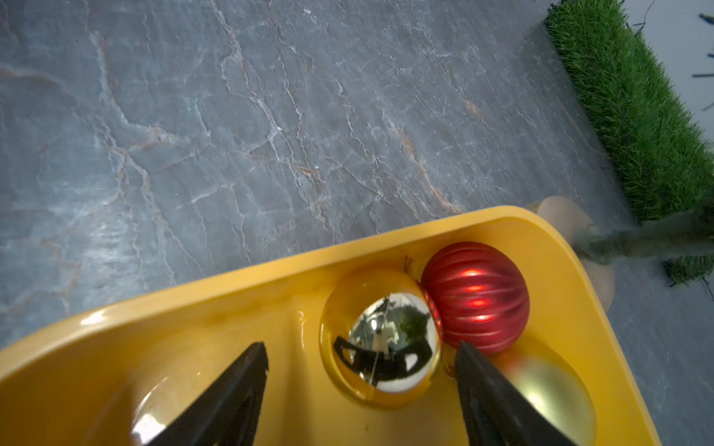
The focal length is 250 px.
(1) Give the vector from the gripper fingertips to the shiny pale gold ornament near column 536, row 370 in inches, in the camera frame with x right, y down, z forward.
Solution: (3.5, 0.9, 1.2)
